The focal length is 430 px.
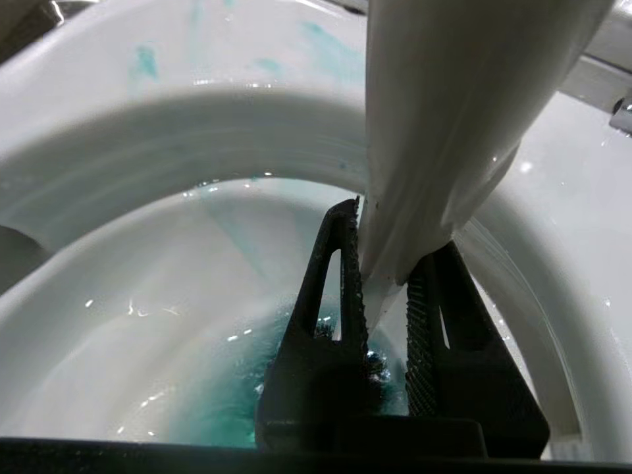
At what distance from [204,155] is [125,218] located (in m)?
0.061

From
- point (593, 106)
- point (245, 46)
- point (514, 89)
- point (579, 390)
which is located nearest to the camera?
point (514, 89)

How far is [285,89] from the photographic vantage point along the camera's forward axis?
0.644ft

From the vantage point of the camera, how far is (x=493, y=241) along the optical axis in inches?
6.81

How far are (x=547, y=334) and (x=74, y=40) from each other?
0.265 meters

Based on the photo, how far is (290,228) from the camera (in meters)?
0.264

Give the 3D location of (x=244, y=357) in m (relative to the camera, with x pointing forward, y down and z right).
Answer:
(0.300, 0.085, -0.050)

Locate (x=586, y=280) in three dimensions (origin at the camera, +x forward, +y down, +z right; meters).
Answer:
(0.135, 0.015, 0.090)

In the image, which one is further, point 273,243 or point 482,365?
point 273,243

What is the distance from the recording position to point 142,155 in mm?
224

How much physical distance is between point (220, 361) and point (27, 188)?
157mm

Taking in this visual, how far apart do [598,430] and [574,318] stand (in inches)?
1.39

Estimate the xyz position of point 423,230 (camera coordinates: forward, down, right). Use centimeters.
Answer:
(9.4, -0.1, 2.4)

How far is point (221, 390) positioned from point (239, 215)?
125 mm

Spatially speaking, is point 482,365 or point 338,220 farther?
point 338,220

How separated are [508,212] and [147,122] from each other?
17.1 centimetres

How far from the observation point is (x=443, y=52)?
0.198 ft

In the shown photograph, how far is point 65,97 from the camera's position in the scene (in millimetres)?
206

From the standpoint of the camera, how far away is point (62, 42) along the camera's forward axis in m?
0.226

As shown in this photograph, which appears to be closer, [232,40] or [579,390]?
[579,390]

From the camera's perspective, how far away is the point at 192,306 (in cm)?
28.4

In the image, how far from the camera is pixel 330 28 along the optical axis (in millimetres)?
206

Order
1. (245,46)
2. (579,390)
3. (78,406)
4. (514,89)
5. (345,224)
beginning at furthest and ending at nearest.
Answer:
(78,406) > (245,46) > (579,390) > (345,224) > (514,89)
